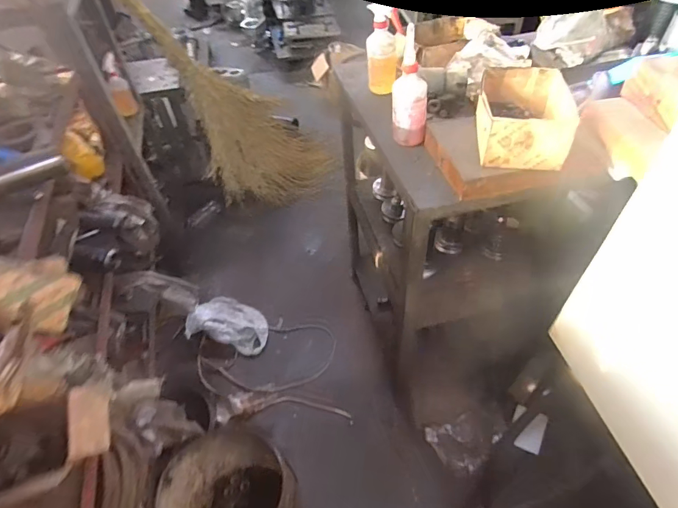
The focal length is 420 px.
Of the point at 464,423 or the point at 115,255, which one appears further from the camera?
the point at 464,423

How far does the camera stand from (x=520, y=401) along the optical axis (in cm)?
136.1

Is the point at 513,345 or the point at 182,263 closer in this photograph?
the point at 513,345

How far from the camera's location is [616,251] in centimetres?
66.3

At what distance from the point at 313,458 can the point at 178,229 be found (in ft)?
4.058

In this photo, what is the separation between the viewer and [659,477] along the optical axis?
0.649 metres

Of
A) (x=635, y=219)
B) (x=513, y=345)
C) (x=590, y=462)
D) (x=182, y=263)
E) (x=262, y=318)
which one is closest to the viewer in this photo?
(x=635, y=219)

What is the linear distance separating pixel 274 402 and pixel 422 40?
4.000 ft

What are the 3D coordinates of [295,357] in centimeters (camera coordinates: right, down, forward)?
(-15.9, 38.4, 156.5)

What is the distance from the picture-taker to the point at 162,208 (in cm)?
171.8

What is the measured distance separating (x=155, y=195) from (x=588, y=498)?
1696 mm

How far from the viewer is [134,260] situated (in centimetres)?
139.1

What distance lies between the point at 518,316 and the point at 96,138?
146.4cm

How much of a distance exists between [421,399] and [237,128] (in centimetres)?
142.4

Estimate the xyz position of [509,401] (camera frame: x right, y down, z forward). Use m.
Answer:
(0.562, 0.487, 1.356)

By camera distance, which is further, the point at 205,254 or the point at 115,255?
the point at 205,254

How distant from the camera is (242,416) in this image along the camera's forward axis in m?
1.425

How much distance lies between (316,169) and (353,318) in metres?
0.926

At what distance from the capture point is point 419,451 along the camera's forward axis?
131.0cm

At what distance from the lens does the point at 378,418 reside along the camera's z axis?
138.5cm

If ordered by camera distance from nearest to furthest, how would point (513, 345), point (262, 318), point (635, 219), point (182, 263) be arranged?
point (635, 219), point (513, 345), point (262, 318), point (182, 263)

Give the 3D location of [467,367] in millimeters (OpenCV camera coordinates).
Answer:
(431, 379, 1376)

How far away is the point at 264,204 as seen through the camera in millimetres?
2027
